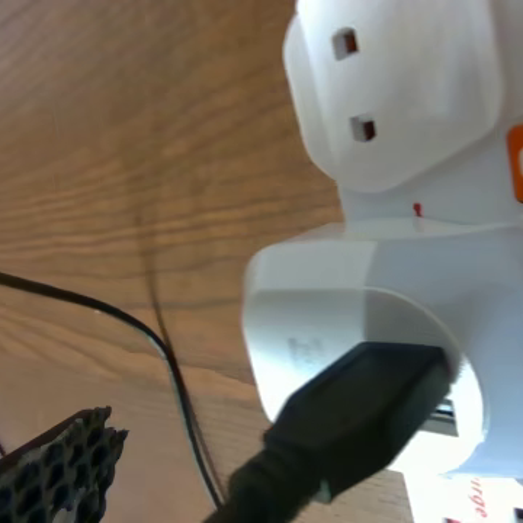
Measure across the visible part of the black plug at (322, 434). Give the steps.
Real size ≈ 1.5 cm
Edge pixels: (293, 395), (359, 482)
Size in pixels = √((359 - 293)² + (482 - 395)²) = 109 px
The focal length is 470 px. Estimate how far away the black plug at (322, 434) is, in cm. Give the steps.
Distance from the camera = focal length × real size / size in pixels = 470 × 1.5 / 109 = 6.5 cm
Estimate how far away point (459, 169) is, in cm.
9.6
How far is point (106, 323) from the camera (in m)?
0.266
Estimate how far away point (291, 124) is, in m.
0.150
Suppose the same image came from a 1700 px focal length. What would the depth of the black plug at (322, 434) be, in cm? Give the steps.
Distance from the camera = focal length × real size / size in pixels = 1700 × 1.5 / 109 = 23.4 cm
